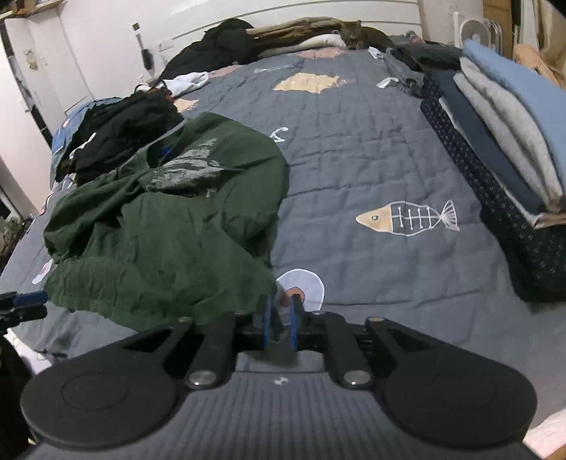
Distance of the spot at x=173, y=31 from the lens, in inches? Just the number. 54.0
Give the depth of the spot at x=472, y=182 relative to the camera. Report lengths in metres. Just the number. 0.296
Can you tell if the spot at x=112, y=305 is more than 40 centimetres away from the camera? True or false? False.
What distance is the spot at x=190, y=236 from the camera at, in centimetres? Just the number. 29.8
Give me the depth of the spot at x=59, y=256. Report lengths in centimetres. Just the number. 40.4
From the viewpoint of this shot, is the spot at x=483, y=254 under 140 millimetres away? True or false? False.
